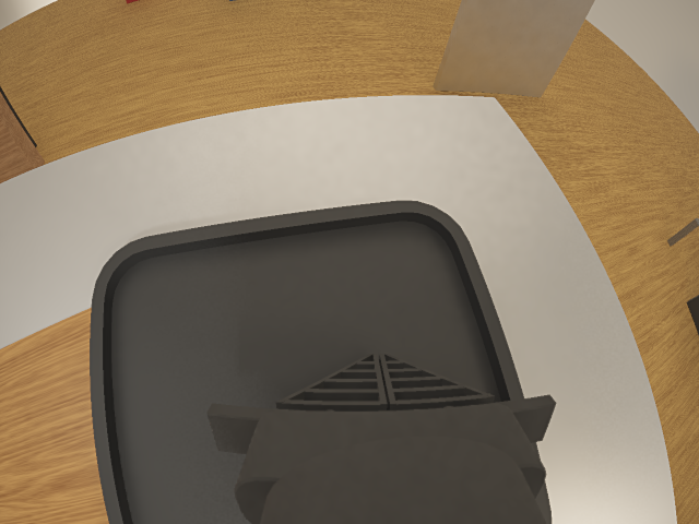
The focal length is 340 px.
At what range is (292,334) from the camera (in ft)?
0.48

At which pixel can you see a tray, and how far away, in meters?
[270, 337], 0.145 meters

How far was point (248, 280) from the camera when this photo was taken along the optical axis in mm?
156

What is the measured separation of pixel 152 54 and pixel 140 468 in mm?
1957

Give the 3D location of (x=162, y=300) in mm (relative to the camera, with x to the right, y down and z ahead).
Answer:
(-90, 19, 146)

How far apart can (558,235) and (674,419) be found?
1.39 metres

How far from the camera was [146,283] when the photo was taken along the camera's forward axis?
0.15 m

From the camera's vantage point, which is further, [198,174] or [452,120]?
[452,120]

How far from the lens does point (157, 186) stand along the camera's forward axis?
0.18 m

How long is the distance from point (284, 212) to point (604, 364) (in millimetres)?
212

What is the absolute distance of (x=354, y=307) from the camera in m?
0.16

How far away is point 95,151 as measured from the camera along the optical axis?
190mm

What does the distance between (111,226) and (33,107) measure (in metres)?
2.01

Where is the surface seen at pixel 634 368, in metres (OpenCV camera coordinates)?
(0.187, 0.070, 0.160)

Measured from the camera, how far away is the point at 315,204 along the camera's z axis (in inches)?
7.32

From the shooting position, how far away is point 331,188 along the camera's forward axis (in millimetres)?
192

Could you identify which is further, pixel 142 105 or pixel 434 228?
pixel 142 105

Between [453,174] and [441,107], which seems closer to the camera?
[453,174]
